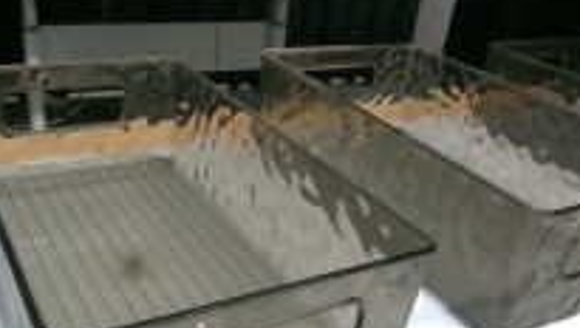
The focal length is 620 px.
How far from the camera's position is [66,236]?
346 mm

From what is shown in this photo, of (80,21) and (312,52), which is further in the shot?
(80,21)

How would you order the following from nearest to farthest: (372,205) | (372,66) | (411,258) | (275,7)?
(411,258), (372,205), (372,66), (275,7)

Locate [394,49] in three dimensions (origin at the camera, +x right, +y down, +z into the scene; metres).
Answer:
(0.086, -0.095, 0.543)

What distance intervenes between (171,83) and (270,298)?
0.264 m

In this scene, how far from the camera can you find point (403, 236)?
0.261 metres

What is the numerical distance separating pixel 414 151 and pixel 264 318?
6.65 inches

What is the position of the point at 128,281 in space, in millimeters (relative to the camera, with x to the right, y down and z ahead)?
(-86, 62, 315)

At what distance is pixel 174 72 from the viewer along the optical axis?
42.9 cm

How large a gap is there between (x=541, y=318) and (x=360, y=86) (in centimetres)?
27.2

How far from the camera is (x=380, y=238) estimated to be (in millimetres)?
273

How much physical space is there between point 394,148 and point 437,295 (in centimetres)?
8.6

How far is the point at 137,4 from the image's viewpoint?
77.72 inches

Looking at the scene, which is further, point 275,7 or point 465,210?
point 275,7

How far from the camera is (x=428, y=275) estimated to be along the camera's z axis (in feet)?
1.138

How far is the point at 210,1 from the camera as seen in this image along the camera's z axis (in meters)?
2.108

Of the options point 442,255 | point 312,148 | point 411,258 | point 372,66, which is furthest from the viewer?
point 372,66

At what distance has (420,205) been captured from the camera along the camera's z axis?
346mm

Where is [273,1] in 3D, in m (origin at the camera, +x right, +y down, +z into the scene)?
(-0.062, -0.530, 2.093)

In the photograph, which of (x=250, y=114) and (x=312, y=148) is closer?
(x=250, y=114)

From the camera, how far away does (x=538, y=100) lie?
0.457 meters

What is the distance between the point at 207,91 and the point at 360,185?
112 mm

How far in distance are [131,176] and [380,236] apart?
0.704ft
